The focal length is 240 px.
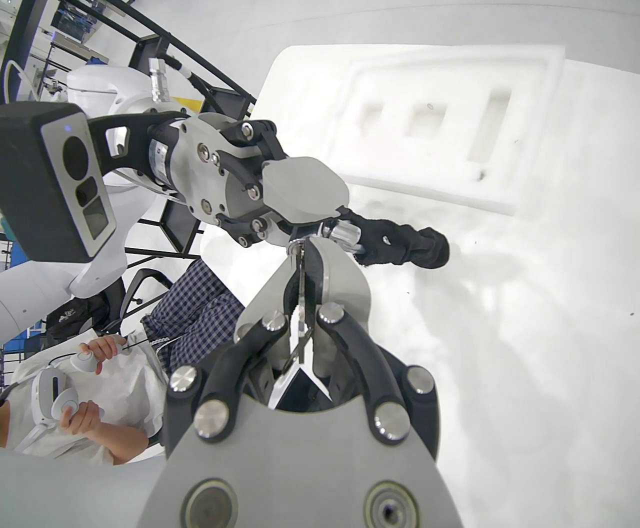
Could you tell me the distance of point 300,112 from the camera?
0.518m

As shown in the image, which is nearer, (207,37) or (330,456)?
(330,456)

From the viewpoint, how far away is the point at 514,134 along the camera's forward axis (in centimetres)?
26.7

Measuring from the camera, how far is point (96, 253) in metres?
0.114

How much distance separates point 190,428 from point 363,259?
13.0 cm

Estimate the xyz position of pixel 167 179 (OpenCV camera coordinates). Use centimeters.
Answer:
(-10.4, -5.4, 17.3)

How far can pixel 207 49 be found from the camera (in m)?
2.082

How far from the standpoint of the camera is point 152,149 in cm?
16.9

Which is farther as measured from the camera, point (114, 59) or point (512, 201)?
point (114, 59)

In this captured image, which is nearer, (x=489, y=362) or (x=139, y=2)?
(x=489, y=362)

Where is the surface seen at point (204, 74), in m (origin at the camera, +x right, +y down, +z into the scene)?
(-0.928, -1.583, 2.041)

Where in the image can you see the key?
[302, 299]

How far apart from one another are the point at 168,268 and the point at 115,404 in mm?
1613

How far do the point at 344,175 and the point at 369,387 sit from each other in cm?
38.8

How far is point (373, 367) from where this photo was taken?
6.8 centimetres

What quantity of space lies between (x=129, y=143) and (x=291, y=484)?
0.210 m

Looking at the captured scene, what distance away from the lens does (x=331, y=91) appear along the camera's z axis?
1.547 feet

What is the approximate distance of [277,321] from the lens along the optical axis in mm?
85
